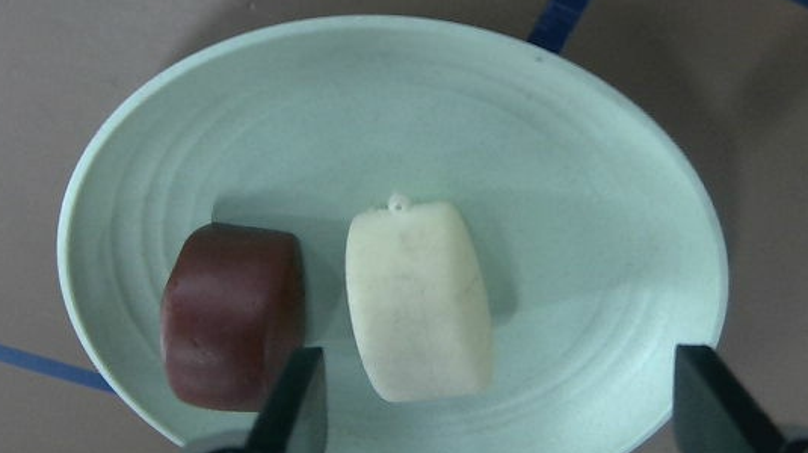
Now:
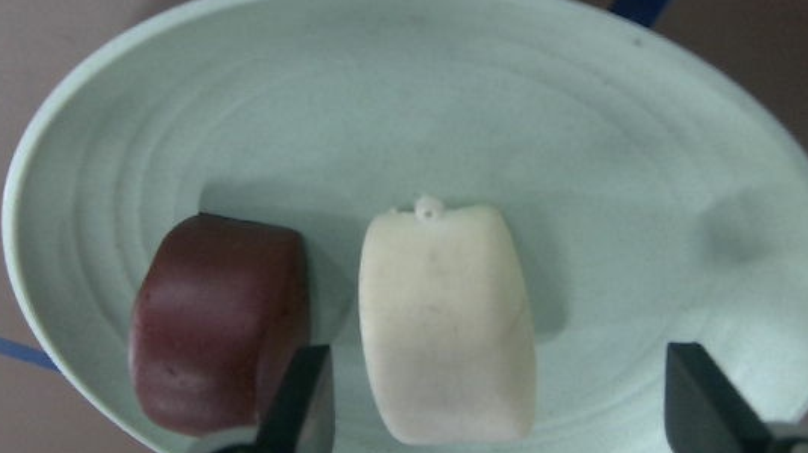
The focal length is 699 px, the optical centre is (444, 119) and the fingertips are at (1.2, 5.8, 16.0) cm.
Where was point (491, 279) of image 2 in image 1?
[449, 252]
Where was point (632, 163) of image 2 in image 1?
[556, 162]
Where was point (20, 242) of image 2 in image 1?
[71, 248]
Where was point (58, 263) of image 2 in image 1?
[97, 268]
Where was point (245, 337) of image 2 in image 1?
[255, 313]
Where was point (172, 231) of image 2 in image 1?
[191, 236]
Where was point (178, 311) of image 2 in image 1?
[200, 295]
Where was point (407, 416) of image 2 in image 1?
[387, 369]
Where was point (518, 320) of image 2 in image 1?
[472, 286]
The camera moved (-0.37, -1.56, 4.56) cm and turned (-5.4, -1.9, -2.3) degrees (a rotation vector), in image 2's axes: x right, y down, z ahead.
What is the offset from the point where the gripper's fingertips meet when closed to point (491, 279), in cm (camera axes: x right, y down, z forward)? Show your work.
Same point in image 1: (449, 252)
Lens distortion: small
Without the rotation = (449, 252) rotated by (5.4, 1.9, 2.3) degrees = (468, 185)
Shift in y = 185 - 279 = -94 px
Pixels from centre = 185 - 119 = 66 px
Depth = (focal length * move down - pixels from centre * move ahead) / shift = (699 * (-1.56) - 66 * 4.56) / (-94) = (-1090.44 - 300.96) / (-94) = -1391.4 / (-94) = 14.8 cm
Right of the camera = (x - centre x) * depth / focal length = (491 - 444) * 14.8 / 699 = 1.0 cm
Down from the camera = (y - centre y) * depth / focal length = (279 - 119) * 14.8 / 699 = 3.4 cm
From the fingertips = (right, down, depth) - fingertips = (1.0, 3.4, 14.8) - (1.2, 5.8, 16.0) = (-0.2, -2.4, -1.2) cm
Between the fingers? no
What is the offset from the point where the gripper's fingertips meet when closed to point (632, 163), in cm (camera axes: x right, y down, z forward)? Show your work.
Same point in image 1: (556, 162)
Lens distortion: small
Without the rotation = (556, 162) rotated by (5.4, 1.9, 2.3) degrees = (579, 101)
Shift in y = 101 - 163 = -62 px
Pixels from centre = 101 - 119 = -18 px
Depth = (focal length * move down - pixels from centre * move ahead) / shift = (699 * (-1.56) - (-18) * 4.56) / (-62) = (-1090.44 - (-82.08)) / (-62) = -1008.36 / (-62) = 16.3 cm
Right of the camera = (x - centre x) * depth / focal length = (632 - 444) * 16.3 / 699 = 4.4 cm
Down from the camera = (y - centre y) * depth / focal length = (163 - 119) * 16.3 / 699 = 1.0 cm
From the fingertips = (right, down, depth) - fingertips = (4.4, 1.0, 16.3) - (1.2, 5.8, 16.0) = (3.2, -4.8, 0.3) cm
Between the fingers? no
